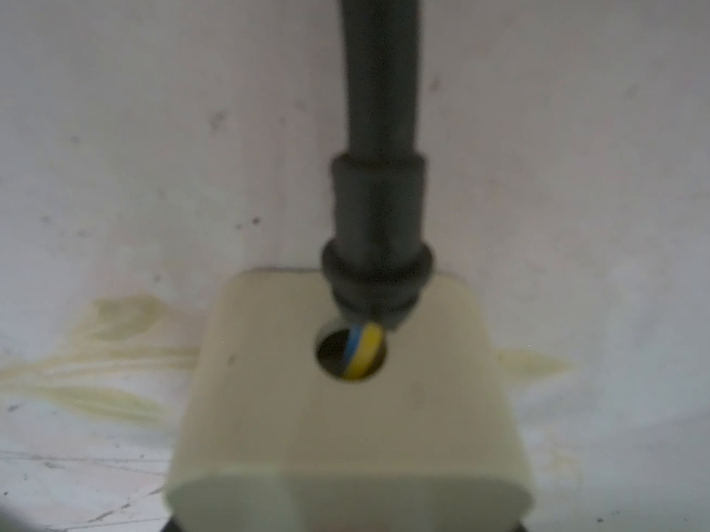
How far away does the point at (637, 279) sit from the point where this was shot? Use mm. ~65 millimetres
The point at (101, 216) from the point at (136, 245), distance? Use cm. ~0.6 centimetres
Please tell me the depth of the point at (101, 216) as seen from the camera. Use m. ~0.053 metres
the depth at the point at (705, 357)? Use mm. ~82 millimetres
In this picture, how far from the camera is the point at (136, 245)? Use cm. ~5.6 centimetres
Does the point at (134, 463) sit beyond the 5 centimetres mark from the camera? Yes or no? yes
